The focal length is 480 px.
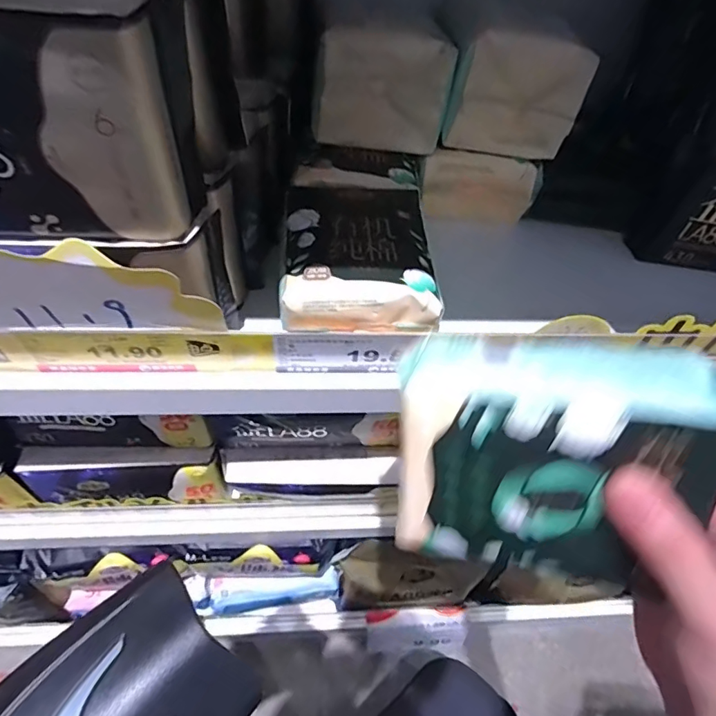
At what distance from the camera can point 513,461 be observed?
0.18 m

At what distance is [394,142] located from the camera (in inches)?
14.52

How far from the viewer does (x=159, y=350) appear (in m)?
0.28

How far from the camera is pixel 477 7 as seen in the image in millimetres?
373

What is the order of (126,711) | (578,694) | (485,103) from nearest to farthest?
(126,711) → (485,103) → (578,694)

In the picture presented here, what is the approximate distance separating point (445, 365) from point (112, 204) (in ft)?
0.50

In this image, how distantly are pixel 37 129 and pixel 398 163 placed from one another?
0.25 m

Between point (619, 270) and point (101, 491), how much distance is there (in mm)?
484

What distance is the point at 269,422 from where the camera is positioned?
0.39 meters

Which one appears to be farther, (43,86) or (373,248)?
(373,248)

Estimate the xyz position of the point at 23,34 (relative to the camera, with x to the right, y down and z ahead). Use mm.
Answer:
(-105, -101, 151)

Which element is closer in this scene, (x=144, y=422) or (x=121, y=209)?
(x=121, y=209)

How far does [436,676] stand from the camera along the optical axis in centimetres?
55.3

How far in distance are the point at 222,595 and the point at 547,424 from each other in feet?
1.90

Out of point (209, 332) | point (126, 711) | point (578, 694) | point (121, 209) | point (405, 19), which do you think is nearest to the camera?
point (126, 711)

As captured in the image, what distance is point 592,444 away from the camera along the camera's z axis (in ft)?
0.56

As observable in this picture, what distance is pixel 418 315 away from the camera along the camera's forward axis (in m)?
0.27

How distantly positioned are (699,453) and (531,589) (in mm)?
519

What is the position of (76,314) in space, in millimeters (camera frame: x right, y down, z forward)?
(-145, -23, 248)

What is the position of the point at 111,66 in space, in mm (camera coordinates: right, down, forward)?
(-82, -97, 161)

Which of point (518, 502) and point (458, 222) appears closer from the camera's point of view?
point (518, 502)

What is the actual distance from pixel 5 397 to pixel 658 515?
0.34m

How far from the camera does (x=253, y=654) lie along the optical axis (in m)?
0.78
